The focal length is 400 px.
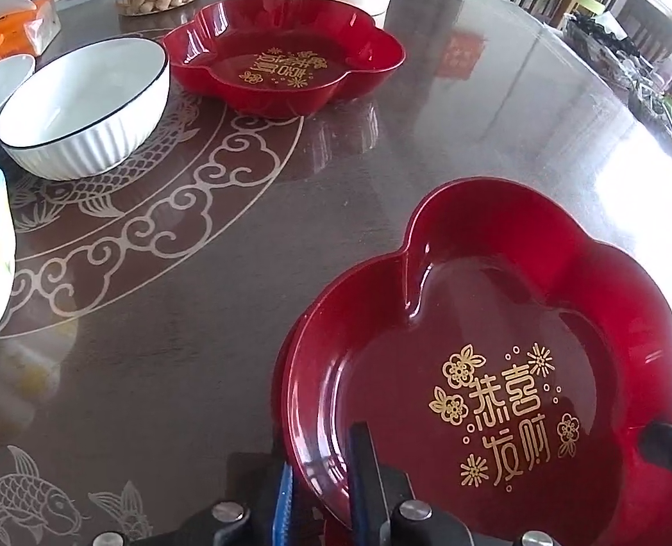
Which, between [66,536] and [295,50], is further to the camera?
[295,50]

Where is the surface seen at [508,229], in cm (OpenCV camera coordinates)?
(7.6, -2.1, 16.2)

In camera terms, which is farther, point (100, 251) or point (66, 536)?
point (100, 251)

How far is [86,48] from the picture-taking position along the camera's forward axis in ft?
0.652

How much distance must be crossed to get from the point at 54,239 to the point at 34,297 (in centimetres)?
3.7

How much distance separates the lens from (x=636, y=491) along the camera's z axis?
0.381 feet

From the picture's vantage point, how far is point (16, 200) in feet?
0.656

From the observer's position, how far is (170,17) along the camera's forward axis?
0.337 m

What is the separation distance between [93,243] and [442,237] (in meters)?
0.182

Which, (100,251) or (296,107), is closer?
(100,251)

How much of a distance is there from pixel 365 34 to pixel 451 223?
0.223 metres

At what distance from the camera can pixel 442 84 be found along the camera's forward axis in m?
0.317

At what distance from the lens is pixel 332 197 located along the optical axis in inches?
8.94

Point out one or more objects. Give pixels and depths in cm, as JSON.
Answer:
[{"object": "red flower-shaped plate", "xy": [485, 382], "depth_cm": 14.8}]

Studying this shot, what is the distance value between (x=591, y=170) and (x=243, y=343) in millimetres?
331

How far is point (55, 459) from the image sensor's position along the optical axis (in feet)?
0.437

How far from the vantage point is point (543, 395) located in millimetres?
148

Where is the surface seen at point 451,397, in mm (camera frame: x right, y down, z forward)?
(45, 47, 143)
